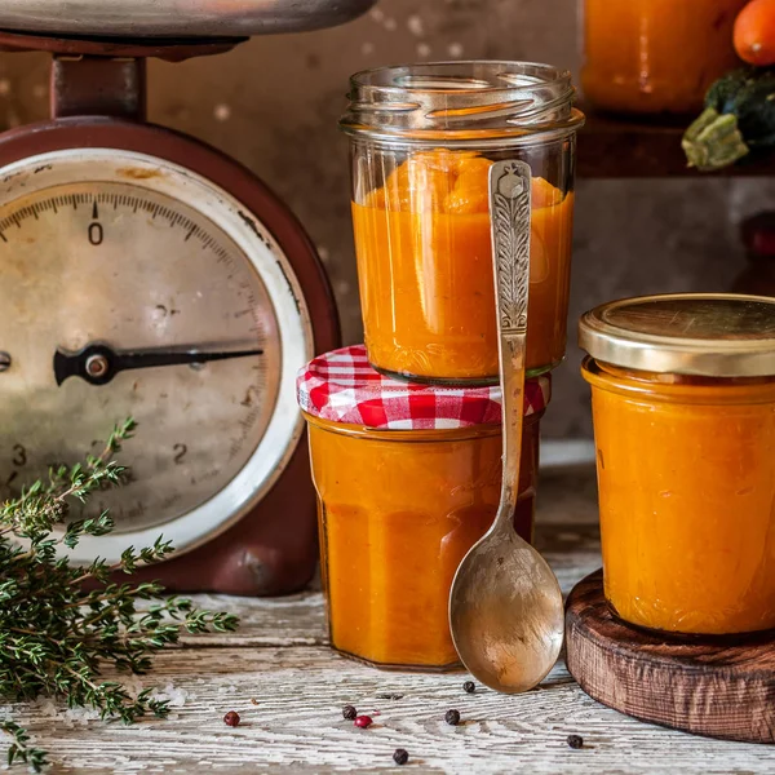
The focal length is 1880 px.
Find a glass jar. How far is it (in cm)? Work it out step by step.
Position in the image: (403, 500)
Edge pixels: (393, 665), (411, 384)
Apparent size = √((411 − 393)² + (665 − 384)²) = 282 px
Actual size ≈ 9.5 cm
Distance from the camera = focal length × actual size ÷ apparent size = 1880 × 9.5 ÷ 282 = 63.3 cm
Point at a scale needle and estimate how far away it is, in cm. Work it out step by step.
Position in the image: (124, 359)
Edge pixels: (54, 367), (261, 351)
Apparent size = √((261 − 54)² + (367 − 351)²) = 208 px
Actual size ≈ 7.5 cm
Distance from the camera = focal length × actual size ÷ apparent size = 1880 × 7.5 ÷ 208 = 67.8 cm
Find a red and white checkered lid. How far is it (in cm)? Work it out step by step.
Position in the image: (397, 397)
Edge pixels: (296, 384), (544, 407)
Apparent size = √((544 − 296)² + (407 − 384)²) = 249 px
Actual size ≈ 8.2 cm
Distance from the camera = focal length × actual size ÷ apparent size = 1880 × 8.2 ÷ 249 = 61.9 cm
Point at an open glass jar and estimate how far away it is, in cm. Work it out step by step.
Position in the image: (450, 212)
Edge pixels: (447, 380), (465, 62)
Apparent size = √((465 − 447)² + (380 − 62)²) = 319 px
Actual size ≈ 10.5 cm
Distance from the camera = focal length × actual size ÷ apparent size = 1880 × 10.5 ÷ 319 = 61.9 cm
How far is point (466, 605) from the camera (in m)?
0.62
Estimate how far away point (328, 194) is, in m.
0.83
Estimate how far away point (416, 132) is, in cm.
61.2
